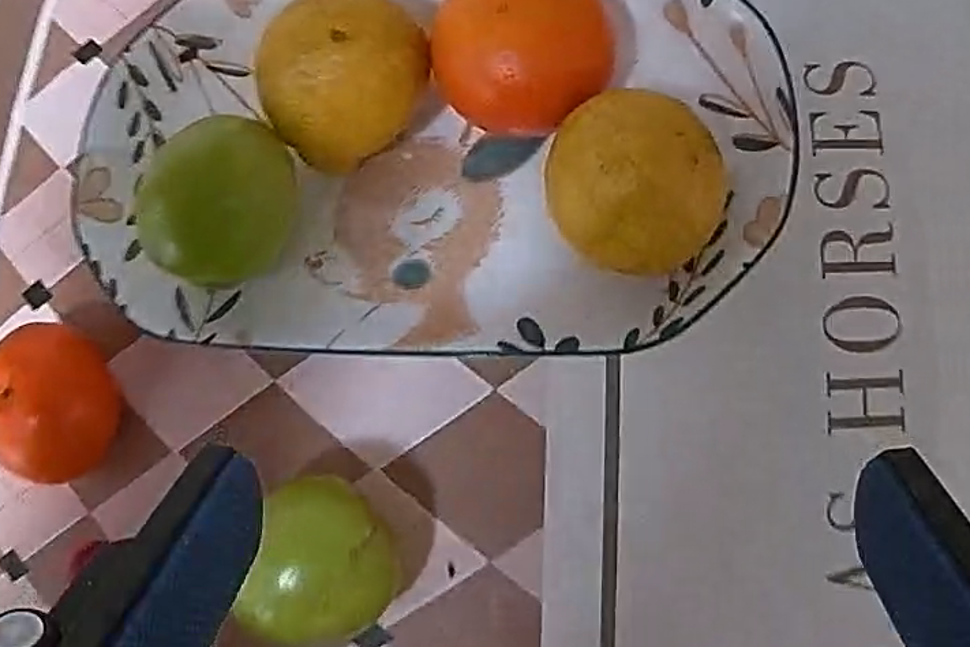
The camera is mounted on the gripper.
In the image, which direction should the green apple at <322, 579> be nudged to increase its distance from the dark orange at <49, 395>, left or right?

Right.

Slicing the image top to bottom at a point between the yellow fruit at <632, 167> and the green apple, would the yellow fruit at <632, 167> be in the right or left half?

Right.

When sorting by increasing size, is it an error if the flower-patterned plate at <435, 246> comes earlier than the yellow fruit at <632, 167>?

Yes.

Answer true or false: the dark orange at <49, 395> would be the longer one if set beside the flower-patterned plate at <435, 246>.

False.

